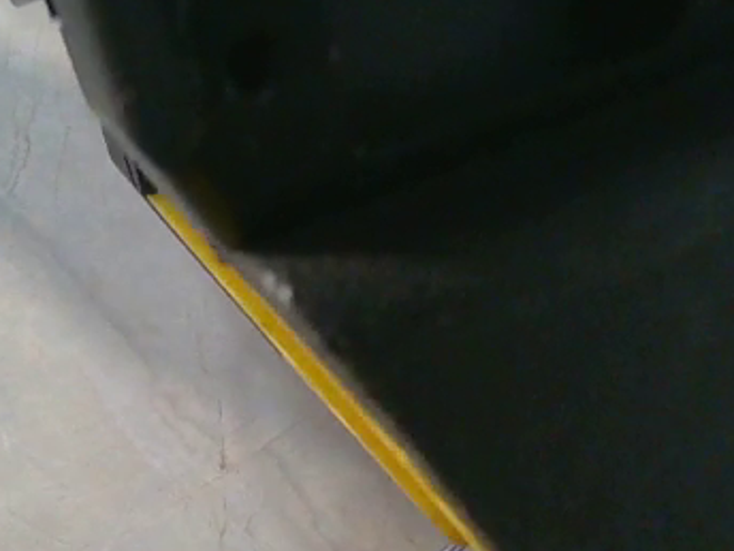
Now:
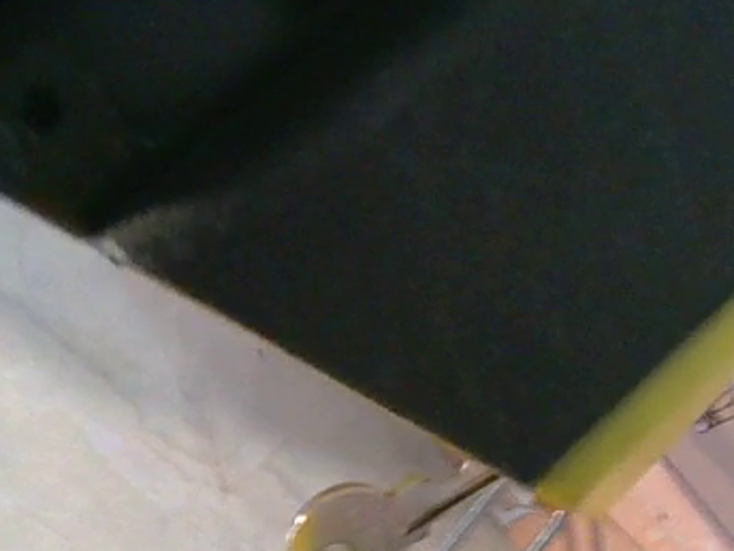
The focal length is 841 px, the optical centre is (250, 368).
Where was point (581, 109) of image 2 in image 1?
moved
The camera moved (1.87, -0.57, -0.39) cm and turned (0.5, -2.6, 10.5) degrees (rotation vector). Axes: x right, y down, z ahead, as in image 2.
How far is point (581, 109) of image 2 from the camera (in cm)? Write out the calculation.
Match in image 1: it moved, so can't triangulate
Depth by eye ≈ 5.3 cm
